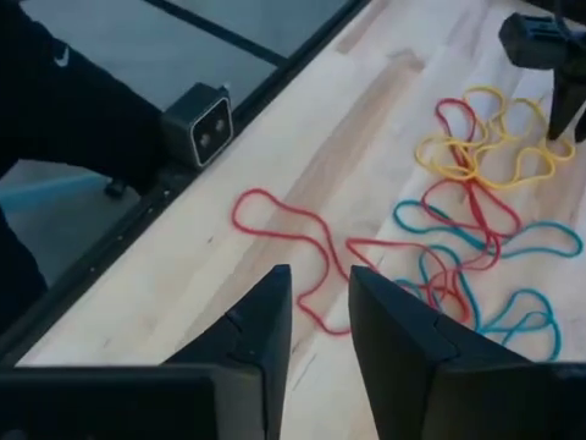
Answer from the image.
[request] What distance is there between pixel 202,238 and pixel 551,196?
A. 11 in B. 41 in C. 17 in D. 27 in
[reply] A.
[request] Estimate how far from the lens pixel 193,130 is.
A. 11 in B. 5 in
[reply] A.
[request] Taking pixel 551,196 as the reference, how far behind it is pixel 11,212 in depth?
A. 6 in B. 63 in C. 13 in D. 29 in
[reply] D.
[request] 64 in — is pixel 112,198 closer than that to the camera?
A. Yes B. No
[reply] A.
